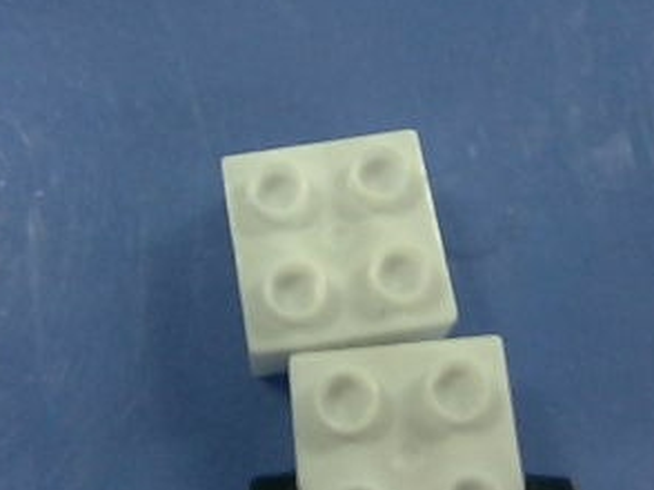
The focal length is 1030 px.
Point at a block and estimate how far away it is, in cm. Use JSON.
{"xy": [408, 446], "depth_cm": 14.4}
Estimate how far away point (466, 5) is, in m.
0.20
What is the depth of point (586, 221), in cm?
18.1
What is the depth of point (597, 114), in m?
0.19
